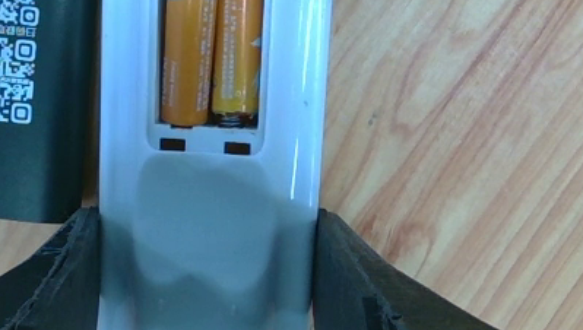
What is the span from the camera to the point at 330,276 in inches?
4.69

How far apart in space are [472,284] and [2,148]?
0.373ft

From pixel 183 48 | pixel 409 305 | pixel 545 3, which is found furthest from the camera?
pixel 545 3

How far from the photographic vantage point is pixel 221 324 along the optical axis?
13.6cm

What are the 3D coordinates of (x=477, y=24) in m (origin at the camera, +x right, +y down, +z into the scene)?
(0.041, -0.032, 0.148)

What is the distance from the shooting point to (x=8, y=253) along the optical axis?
153 mm

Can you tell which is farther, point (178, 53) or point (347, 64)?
point (347, 64)

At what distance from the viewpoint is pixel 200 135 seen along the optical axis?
0.420 ft

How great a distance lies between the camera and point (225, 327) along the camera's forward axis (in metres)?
0.136

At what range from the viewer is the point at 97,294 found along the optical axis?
0.120m

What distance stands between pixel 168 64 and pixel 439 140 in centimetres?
6.6

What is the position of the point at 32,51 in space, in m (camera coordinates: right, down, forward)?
(-0.056, -0.025, 0.131)

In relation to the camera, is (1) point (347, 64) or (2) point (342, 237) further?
(1) point (347, 64)

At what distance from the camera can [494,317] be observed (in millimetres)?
159

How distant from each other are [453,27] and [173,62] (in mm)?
65

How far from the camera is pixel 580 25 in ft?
0.488

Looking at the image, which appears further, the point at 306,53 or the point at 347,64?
the point at 347,64

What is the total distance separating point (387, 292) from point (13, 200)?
8.5cm

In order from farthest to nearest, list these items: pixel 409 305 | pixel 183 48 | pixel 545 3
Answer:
pixel 545 3
pixel 183 48
pixel 409 305

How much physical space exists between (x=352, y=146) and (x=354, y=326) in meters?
0.059

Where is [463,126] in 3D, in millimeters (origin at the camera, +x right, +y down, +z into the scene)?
(39, -9, 151)

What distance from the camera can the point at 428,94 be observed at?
150 millimetres

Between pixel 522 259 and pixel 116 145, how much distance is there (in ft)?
0.323
